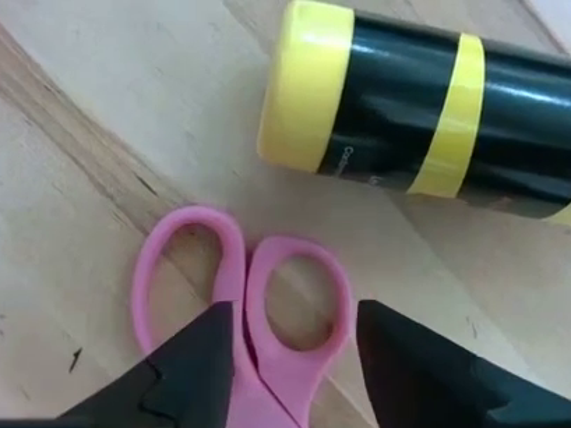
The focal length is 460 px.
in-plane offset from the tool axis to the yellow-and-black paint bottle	2.9 cm right, 4.9 cm up
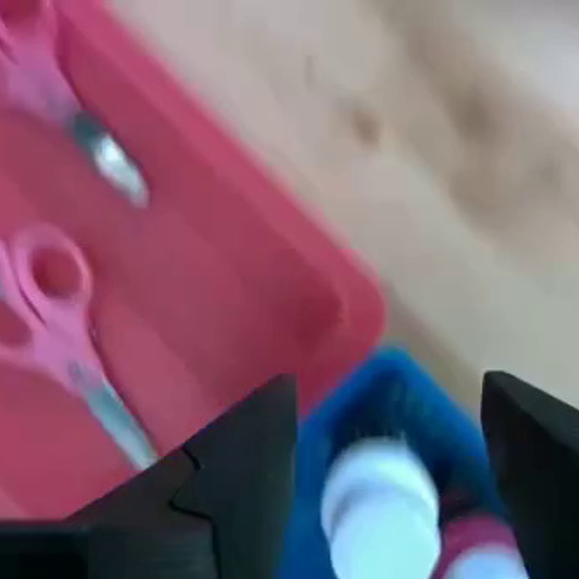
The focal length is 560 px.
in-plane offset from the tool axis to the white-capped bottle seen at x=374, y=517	0.4 cm left, 3.8 cm down
